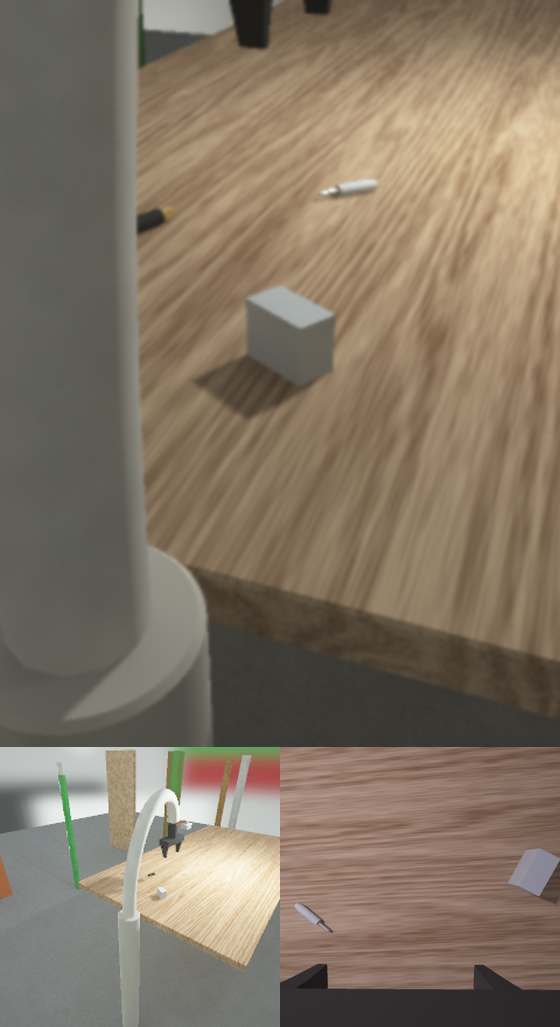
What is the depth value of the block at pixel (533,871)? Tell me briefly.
Its depth is about 10.0 inches.
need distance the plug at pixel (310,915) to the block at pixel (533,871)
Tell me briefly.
Somewhere around 10.7 inches.
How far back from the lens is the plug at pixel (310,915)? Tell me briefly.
About 11.6 inches.
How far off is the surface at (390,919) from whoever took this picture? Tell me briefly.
About 11.9 inches.
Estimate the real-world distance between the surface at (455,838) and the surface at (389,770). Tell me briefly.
~4.5 inches
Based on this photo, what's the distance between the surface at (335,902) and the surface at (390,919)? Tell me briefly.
About 3.0 inches.
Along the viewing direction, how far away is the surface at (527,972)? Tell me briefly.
Looks like 12.0 inches.
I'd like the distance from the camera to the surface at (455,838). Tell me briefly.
Approximately 11.3 inches.
